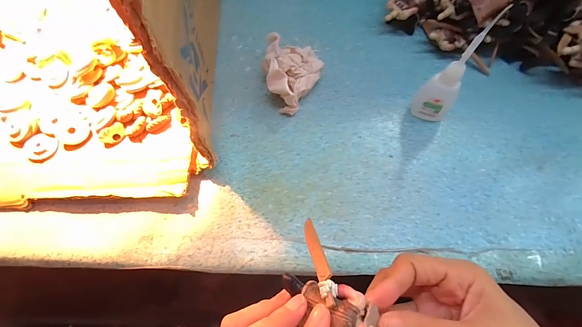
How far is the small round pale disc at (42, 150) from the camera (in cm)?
26.0
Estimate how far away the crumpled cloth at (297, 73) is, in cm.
29.5
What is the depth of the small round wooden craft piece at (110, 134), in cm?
26.5
